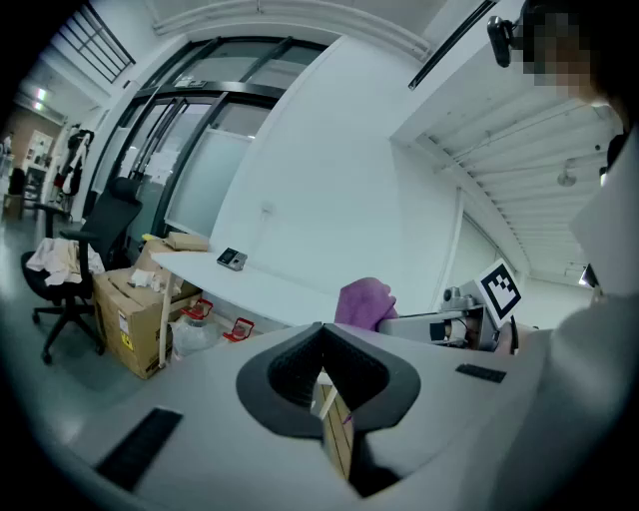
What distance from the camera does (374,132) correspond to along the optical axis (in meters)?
1.281

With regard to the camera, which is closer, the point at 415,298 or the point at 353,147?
the point at 353,147

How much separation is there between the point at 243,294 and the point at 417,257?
1599 millimetres

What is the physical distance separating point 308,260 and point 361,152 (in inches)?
45.69

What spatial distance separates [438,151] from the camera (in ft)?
4.195

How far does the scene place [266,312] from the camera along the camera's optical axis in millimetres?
534

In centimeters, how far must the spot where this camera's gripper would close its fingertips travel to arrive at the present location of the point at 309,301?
77.2

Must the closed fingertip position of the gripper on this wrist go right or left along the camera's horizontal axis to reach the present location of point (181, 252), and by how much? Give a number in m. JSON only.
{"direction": "left", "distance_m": 0.877}

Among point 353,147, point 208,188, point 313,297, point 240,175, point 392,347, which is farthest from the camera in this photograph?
point 208,188

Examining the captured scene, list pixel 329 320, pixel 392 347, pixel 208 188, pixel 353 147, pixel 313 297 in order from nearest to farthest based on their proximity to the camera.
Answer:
1. pixel 392 347
2. pixel 329 320
3. pixel 313 297
4. pixel 353 147
5. pixel 208 188

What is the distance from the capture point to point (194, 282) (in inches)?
20.13

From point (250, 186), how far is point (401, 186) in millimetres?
1444

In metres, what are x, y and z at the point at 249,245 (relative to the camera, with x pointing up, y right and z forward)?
(0.075, -0.577, 1.154)

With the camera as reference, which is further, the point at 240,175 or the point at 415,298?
the point at 415,298

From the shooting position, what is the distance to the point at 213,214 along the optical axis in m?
1.400

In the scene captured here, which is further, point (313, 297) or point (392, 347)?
point (313, 297)

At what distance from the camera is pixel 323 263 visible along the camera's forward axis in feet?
4.120

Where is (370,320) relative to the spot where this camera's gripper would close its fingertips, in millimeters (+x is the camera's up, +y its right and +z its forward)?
(-29, 54, 61)

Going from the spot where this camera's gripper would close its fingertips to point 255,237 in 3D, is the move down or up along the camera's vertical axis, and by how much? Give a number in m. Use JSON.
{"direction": "up", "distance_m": 0.193}

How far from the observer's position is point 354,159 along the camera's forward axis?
1.260 m

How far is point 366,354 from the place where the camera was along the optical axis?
62mm

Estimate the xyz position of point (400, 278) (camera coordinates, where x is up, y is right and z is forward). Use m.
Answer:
(-0.248, 0.806, 1.394)

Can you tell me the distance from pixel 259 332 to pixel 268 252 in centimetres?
61.6

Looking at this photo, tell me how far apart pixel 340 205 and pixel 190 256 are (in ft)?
3.867

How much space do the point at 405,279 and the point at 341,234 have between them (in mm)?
826

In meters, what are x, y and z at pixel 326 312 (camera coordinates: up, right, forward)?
(-0.311, 0.035, 0.766)

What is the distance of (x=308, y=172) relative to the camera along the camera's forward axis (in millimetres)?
1203
